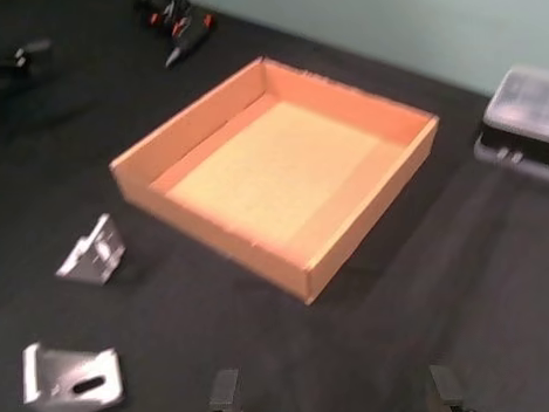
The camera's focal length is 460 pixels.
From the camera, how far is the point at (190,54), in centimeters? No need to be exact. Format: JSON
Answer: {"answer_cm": 59}
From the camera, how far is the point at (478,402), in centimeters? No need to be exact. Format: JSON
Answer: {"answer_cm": 27}
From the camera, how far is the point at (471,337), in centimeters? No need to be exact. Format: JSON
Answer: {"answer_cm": 30}
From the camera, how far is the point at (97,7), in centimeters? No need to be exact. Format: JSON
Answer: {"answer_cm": 71}
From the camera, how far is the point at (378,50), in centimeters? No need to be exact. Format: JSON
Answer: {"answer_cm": 88}
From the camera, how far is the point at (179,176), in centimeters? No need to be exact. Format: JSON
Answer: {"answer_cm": 43}
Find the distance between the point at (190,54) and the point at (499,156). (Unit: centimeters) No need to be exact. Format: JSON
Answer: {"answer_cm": 39}
